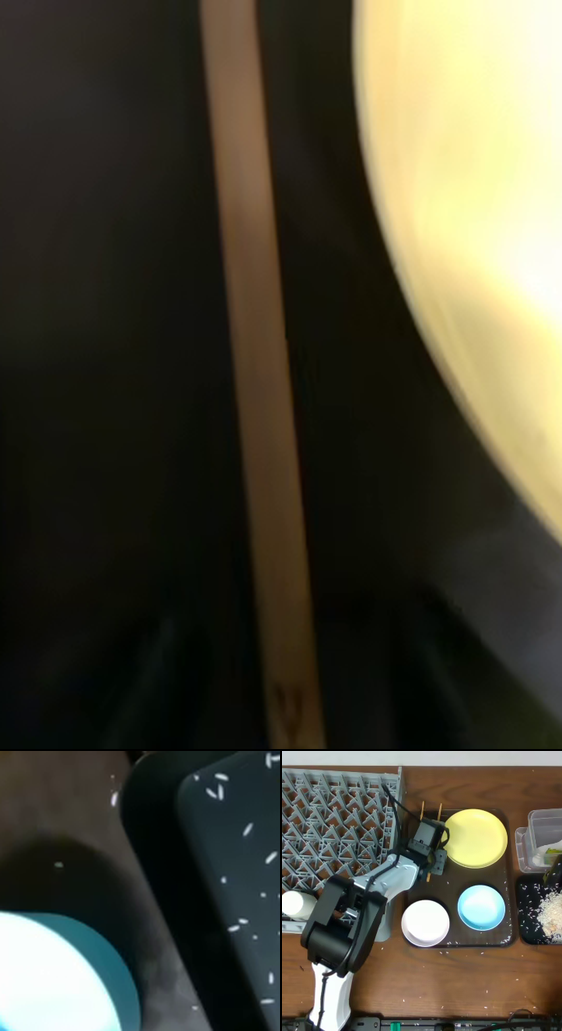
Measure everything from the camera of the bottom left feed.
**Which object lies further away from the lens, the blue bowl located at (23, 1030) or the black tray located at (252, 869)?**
the blue bowl

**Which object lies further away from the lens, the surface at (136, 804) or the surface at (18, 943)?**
the surface at (18, 943)

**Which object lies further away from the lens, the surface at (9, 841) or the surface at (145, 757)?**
the surface at (9, 841)

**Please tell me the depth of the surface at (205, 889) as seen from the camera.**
0.277 metres

